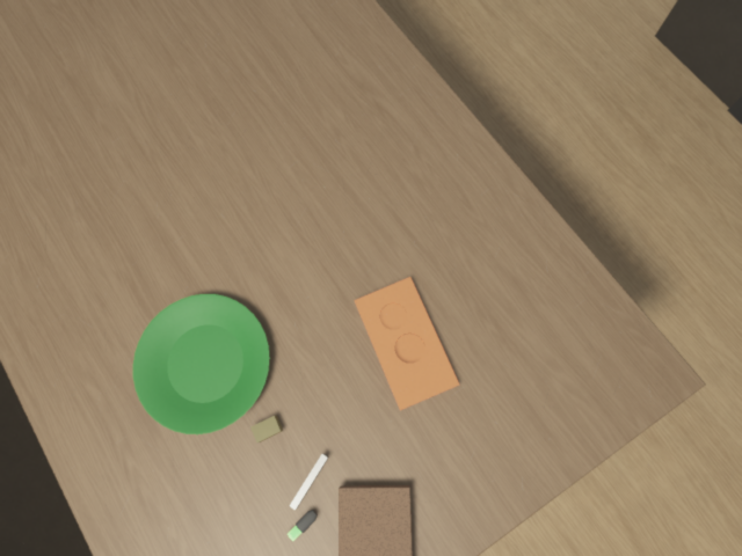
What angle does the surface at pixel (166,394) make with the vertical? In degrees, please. 67
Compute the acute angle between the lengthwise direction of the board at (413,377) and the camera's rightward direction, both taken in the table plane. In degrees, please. 67
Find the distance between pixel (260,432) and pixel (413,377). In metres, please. 0.21
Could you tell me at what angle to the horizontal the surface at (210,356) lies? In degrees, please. 0
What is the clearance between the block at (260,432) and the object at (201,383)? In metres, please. 0.02
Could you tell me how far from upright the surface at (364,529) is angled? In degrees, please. 90
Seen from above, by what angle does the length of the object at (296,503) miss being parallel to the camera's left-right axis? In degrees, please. 57
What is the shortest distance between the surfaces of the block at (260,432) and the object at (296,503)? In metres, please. 0.06
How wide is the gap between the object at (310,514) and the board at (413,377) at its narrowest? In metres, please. 0.16
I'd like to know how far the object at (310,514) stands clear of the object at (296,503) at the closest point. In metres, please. 0.01
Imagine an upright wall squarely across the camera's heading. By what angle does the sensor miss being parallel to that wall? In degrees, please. 75
